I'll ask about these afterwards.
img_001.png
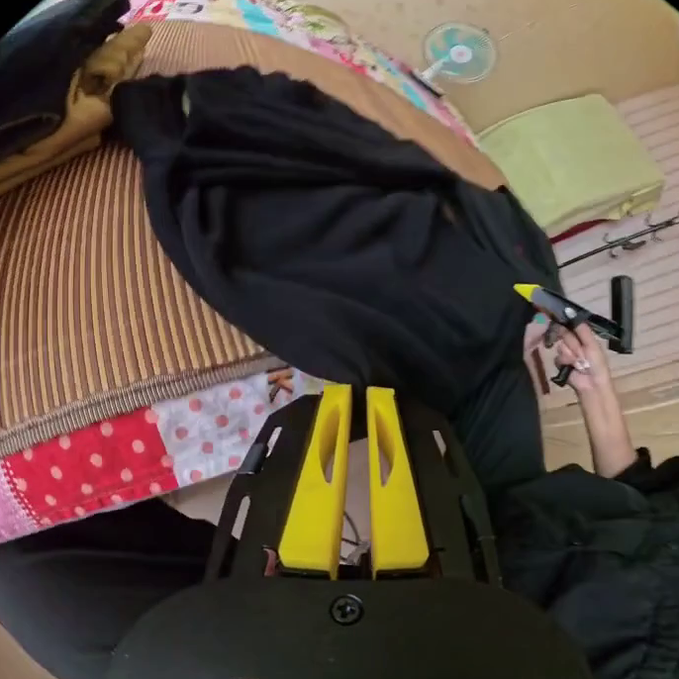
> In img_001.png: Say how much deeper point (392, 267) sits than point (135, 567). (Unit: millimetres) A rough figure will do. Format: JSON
{"value_mm": 194}
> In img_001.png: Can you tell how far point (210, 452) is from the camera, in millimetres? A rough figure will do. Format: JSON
{"value_mm": 193}
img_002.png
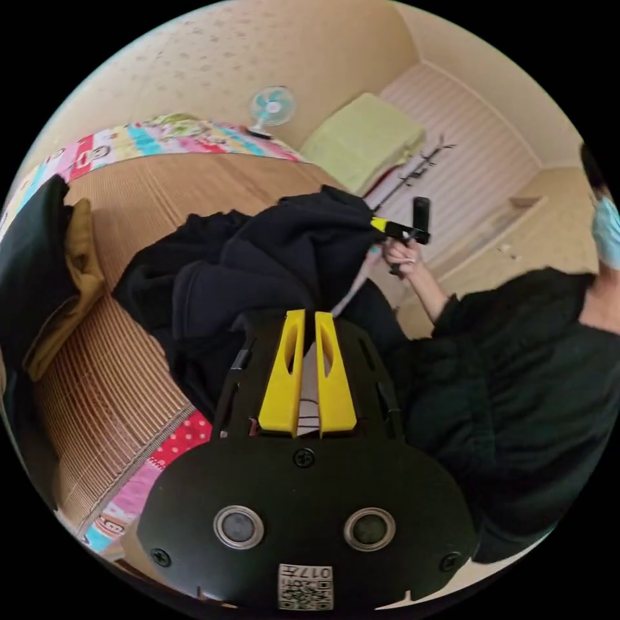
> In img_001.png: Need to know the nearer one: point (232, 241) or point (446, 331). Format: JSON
{"value": "point (232, 241)"}
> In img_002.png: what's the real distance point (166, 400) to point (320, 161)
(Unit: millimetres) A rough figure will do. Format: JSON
{"value_mm": 2735}
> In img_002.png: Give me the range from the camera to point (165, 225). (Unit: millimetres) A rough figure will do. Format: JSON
{"value_mm": 334}
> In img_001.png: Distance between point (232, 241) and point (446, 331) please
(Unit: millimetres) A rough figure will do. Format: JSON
{"value_mm": 292}
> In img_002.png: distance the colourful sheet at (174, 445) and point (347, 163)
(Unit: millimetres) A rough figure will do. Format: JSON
{"value_mm": 2729}
